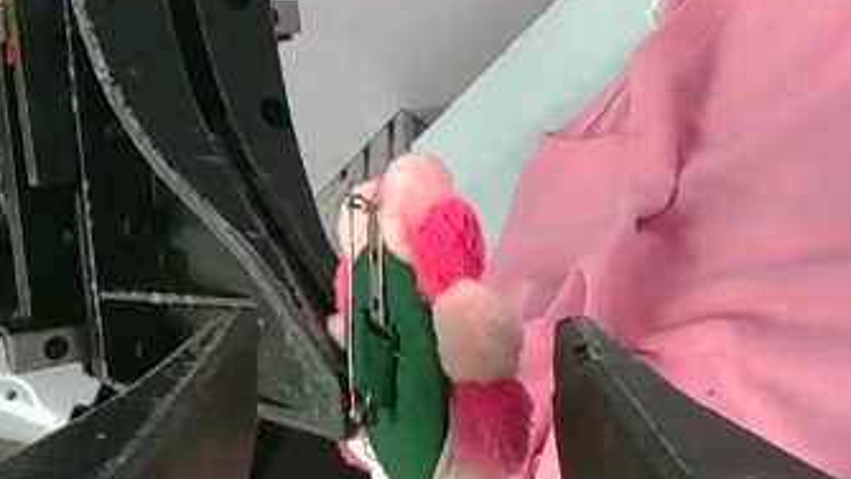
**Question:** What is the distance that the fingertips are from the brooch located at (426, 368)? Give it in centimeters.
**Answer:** roughly 0.7 centimeters

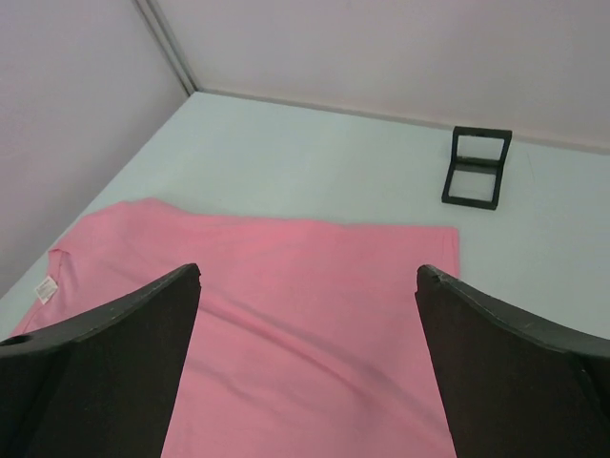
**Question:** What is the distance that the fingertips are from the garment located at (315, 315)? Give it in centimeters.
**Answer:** roughly 31.6 centimeters

